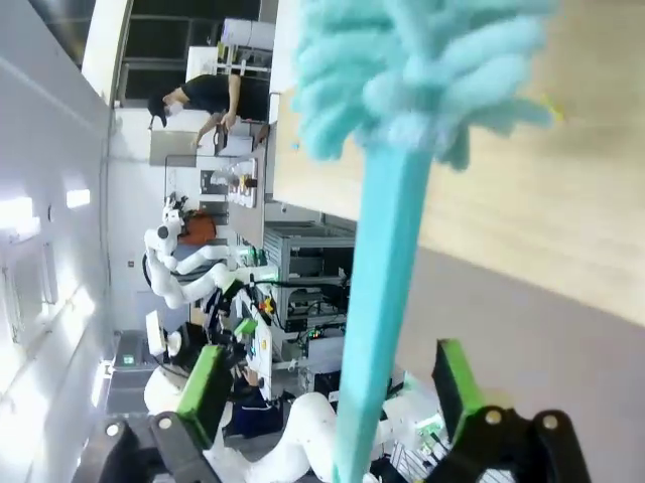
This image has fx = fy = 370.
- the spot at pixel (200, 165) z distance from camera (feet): 16.9
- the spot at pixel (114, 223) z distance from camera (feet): 16.6
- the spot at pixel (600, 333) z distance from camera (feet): 1.4
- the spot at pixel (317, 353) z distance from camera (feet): 8.3
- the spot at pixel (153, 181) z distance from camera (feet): 16.8
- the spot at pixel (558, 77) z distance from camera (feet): 0.5
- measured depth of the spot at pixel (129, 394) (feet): 13.8
